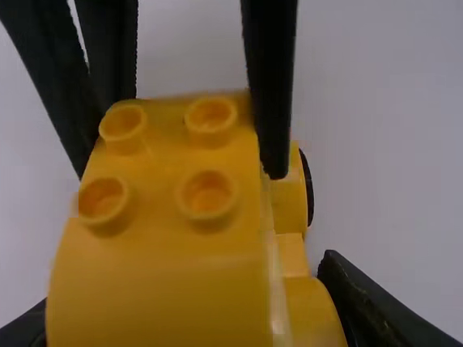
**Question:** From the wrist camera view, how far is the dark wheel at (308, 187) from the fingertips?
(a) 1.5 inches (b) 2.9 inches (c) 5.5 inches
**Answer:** a

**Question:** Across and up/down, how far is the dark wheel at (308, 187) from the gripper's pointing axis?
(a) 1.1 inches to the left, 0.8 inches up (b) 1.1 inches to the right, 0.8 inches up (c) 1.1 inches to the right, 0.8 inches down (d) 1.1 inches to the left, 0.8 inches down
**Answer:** b

